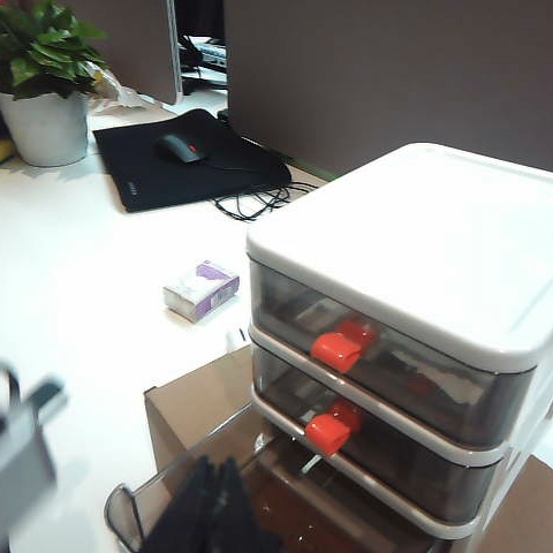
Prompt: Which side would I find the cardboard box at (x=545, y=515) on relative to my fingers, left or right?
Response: right

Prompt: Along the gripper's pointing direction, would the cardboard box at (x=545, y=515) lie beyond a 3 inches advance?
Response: yes

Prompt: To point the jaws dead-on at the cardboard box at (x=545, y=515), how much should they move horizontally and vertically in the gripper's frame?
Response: 6.3 inches to the right, 7.2 inches down

